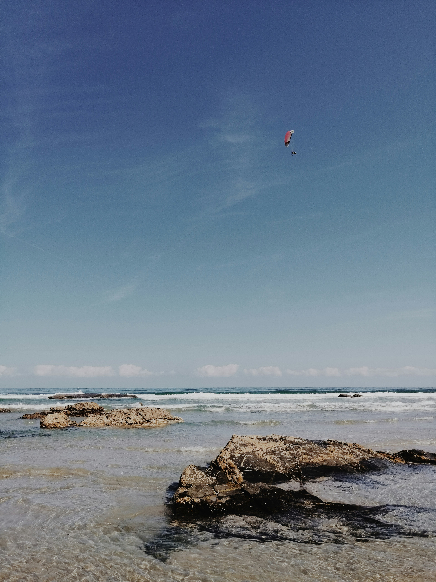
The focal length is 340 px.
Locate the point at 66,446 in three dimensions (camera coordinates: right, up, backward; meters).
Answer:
(-5.49, -5.64, -12.45)

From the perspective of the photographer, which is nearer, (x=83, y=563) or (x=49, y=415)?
(x=83, y=563)

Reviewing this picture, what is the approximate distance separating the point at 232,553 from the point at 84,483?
15.7 feet

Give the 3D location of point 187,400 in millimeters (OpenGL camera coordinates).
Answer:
(-4171, -14777, -46219)

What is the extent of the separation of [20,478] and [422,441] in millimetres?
13560

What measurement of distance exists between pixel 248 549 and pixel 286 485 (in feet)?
8.78

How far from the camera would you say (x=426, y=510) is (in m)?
5.89

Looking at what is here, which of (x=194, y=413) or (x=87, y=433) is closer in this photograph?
(x=87, y=433)

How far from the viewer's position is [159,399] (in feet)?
168

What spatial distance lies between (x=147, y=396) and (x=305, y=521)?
180ft

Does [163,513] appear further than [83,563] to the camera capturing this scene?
Yes

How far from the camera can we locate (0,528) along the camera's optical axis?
5.16 meters

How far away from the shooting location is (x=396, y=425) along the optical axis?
18.5m

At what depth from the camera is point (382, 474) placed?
808 cm

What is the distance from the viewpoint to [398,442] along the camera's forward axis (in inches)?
506

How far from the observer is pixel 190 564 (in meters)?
4.10

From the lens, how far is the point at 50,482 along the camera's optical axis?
7676 mm

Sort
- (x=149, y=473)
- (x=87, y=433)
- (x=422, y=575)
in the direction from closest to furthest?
1. (x=422, y=575)
2. (x=149, y=473)
3. (x=87, y=433)

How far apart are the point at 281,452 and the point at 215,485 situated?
2.19 metres

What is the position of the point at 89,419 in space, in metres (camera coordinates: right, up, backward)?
(-7.28, -7.27, -19.44)

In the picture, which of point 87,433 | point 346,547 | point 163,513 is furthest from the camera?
point 87,433

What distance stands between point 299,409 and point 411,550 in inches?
1092

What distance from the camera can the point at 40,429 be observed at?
1747 centimetres
